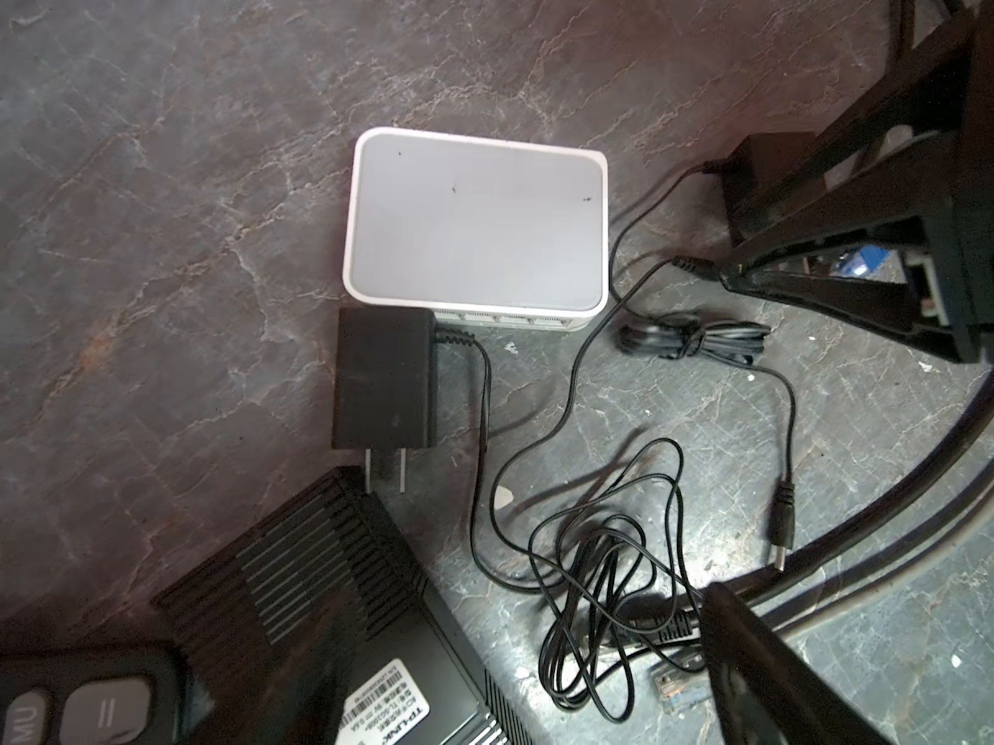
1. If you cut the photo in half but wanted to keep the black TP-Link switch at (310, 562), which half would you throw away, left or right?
right
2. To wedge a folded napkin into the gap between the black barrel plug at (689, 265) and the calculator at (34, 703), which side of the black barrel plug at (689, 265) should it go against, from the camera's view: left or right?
left
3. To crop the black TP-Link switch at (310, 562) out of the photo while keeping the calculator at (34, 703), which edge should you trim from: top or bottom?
top
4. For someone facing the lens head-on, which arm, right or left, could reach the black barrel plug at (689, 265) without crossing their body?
left
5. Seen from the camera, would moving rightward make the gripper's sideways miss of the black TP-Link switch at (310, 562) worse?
yes
